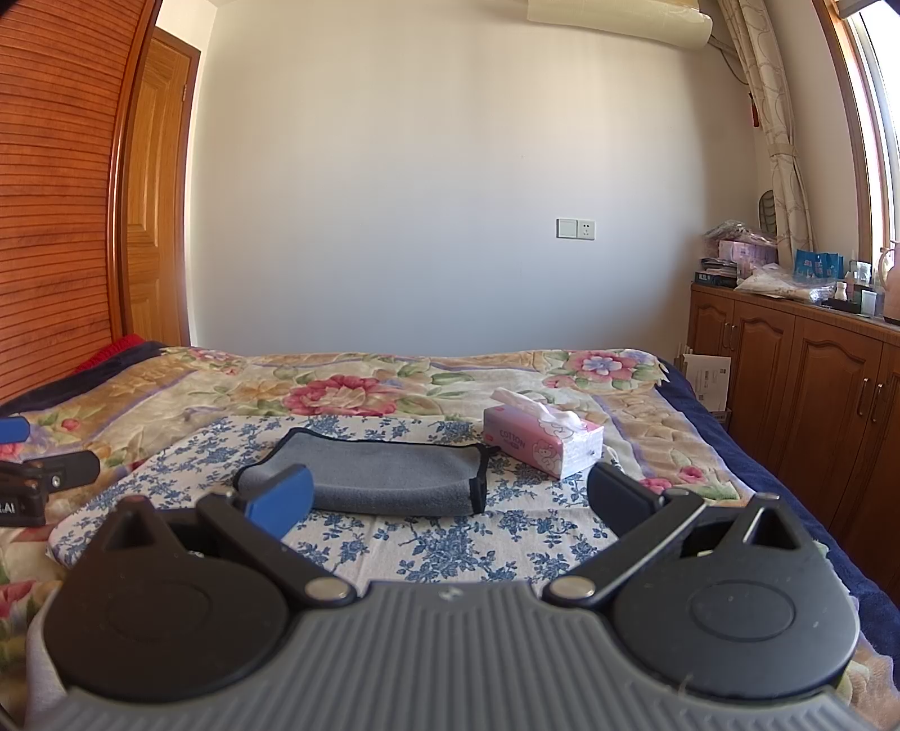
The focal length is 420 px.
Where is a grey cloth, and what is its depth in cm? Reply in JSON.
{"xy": [376, 478], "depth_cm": 50.2}
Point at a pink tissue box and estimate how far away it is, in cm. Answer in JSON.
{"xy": [551, 447], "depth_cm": 51.6}
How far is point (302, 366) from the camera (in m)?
1.09
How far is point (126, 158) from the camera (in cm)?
80.7
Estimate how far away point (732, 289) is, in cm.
137.6
